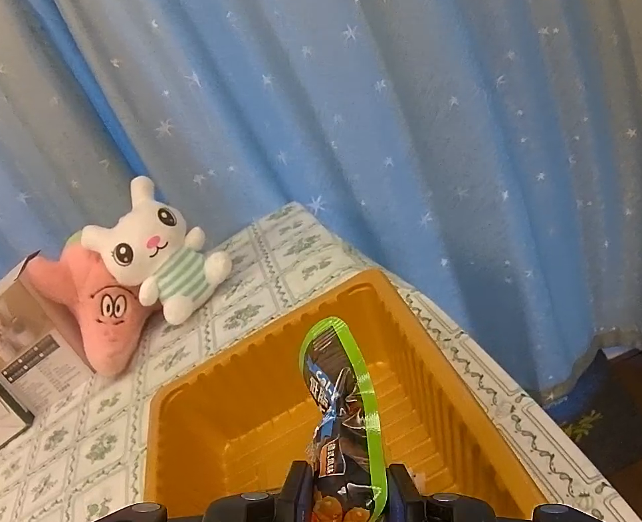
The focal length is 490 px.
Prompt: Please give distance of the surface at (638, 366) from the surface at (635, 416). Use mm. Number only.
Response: 164

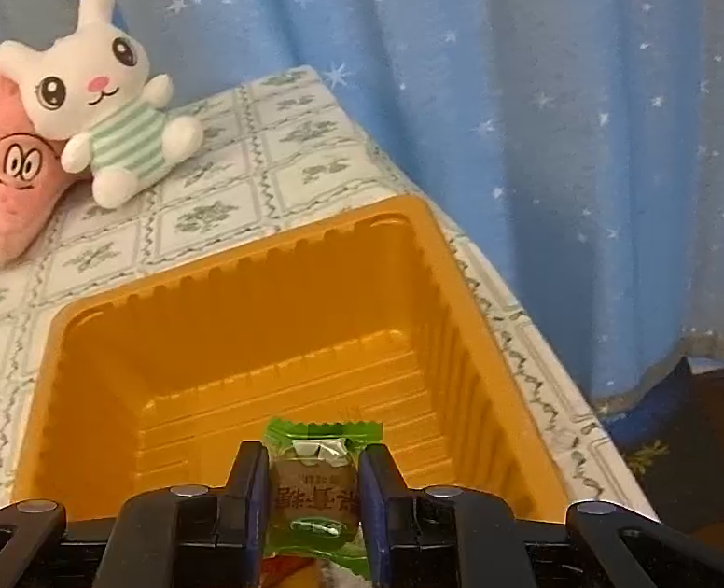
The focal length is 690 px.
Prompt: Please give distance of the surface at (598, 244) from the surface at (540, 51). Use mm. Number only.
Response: 284

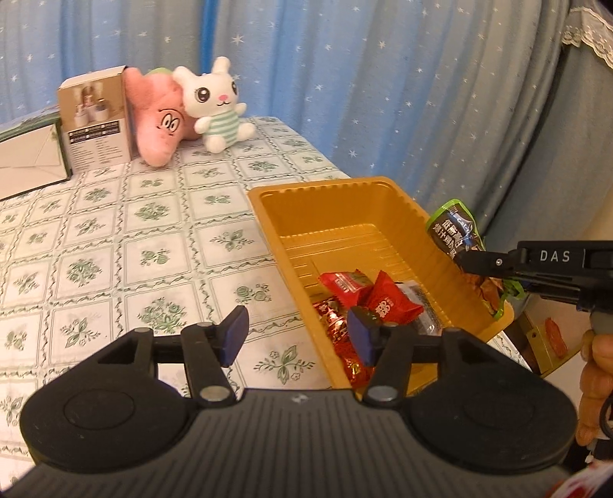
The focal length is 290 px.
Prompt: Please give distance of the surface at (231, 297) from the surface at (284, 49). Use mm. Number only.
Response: 676

